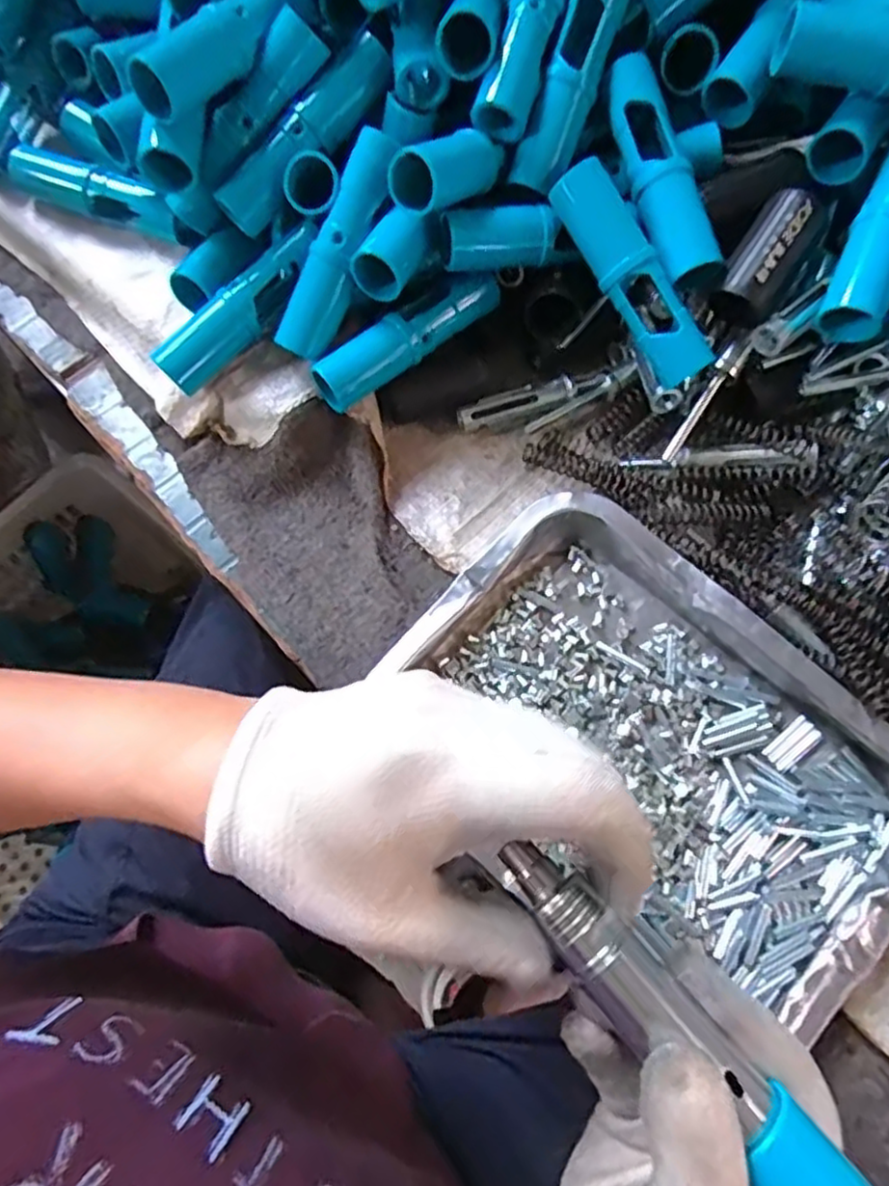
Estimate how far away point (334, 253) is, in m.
0.368
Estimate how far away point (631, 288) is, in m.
0.349
